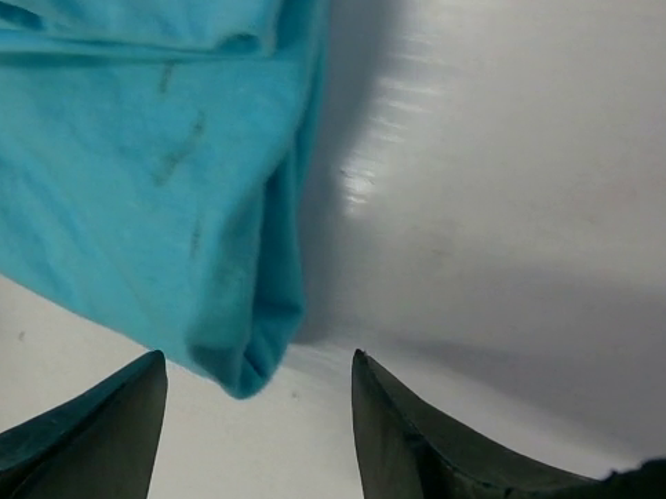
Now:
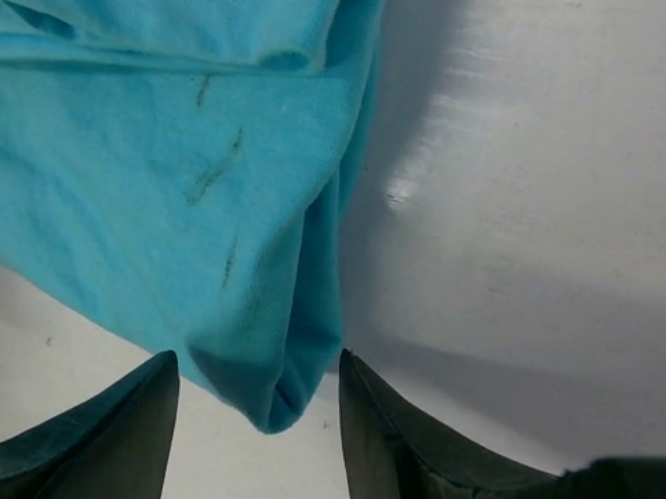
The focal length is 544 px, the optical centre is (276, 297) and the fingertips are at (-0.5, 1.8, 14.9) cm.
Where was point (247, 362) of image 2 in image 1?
[216, 330]
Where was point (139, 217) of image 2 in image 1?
[110, 200]
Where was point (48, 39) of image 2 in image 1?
[17, 32]
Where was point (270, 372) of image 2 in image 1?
[239, 339]
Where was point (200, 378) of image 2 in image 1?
[172, 351]
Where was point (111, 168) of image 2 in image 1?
[80, 157]
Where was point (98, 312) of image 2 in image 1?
[72, 299]
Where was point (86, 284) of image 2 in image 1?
[59, 273]
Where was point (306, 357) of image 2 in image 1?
[272, 327]
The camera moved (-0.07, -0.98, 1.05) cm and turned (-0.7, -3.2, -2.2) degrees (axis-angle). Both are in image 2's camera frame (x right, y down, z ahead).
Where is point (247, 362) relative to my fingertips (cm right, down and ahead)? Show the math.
Same point in image 1: (216, 330)
Lens distortion: small
With the camera's turn undone = (216, 330) rotated by (0.7, 3.2, 2.2) degrees = (246, 321)
Parallax in y = 321 − 362 = -41 px
Pixels from centre = 321 − 297 = 24 px
Depth = (focal length × move down − pixels from centre × move ahead) / parallax = (544 × (-0.98) − 24 × 1.05) / (-41) = (-533.12 − 25.2) / (-41) = -558.32 / (-41) = 13.6 cm
Right of the camera = (x − centre x) × depth / focal length = (247 − 276) × 13.6 / 544 = -0.7 cm
Down from the camera = (y − centre y) × depth / focal length = (362 − 297) × 13.6 / 544 = 1.6 cm
Offset = (right, down, depth) − fingertips = (-0.7, 1.6, 13.6) − (-0.5, 1.8, 14.9) = (-0.2, -0.2, -1.3) cm
Between the fingers? maybe
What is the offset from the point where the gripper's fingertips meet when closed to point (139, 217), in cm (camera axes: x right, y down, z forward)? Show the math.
Same point in image 1: (110, 200)
Lens distortion: small
With the camera's turn undone = (110, 200) rotated by (0.7, 3.2, 2.2) degrees = (146, 189)
Parallax in y = 189 − 217 = -28 px
Pixels from centre = 189 − 297 = -108 px
Depth = (focal length × move down − pixels from centre × move ahead) / parallax = (544 × (-0.98) − (-108) × 1.05) / (-28) = (-533.12 − (-113.4)) / (-28) = -419.72 / (-28) = 15.0 cm
Right of the camera = (x − centre x) × depth / focal length = (139 − 276) × 15.0 / 544 = -3.8 cm
Down from the camera = (y − centre y) × depth / focal length = (217 − 297) × 15.0 / 544 = -2.2 cm
Offset = (right, down, depth) − fingertips = (-3.8, -2.2, 15.0) − (-0.5, 1.8, 14.9) = (-3.3, -4.0, 0.1) cm
Between the fingers? no
